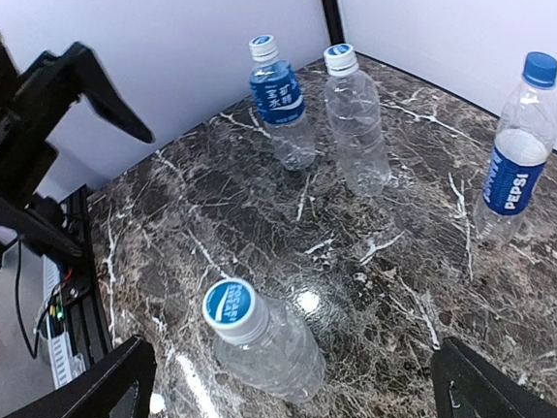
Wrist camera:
Question: up or down in the image to move the gripper toward the white cap at 264,49?
Answer: Up.

Question: I'm trying to figure out the layout here. Is the dark blue cap at 541,70 on the left or the right of the white cap at 264,49 in the photo?
Answer: Right.

Question: Thinking about the dark blue cap at 541,70, would the white cap at 264,49 need to go farther away from the camera or closer to the camera to end up in the same spot?
Answer: Closer.

